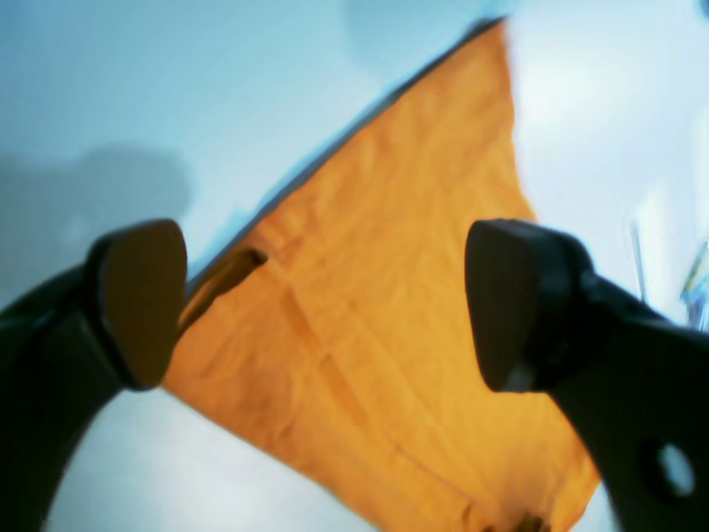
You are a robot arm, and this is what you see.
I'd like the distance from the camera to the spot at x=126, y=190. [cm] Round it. 17 cm.
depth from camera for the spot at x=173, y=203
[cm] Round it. 18 cm.
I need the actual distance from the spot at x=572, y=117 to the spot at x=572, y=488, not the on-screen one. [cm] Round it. 45 cm.
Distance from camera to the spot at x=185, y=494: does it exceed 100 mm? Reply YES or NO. YES.
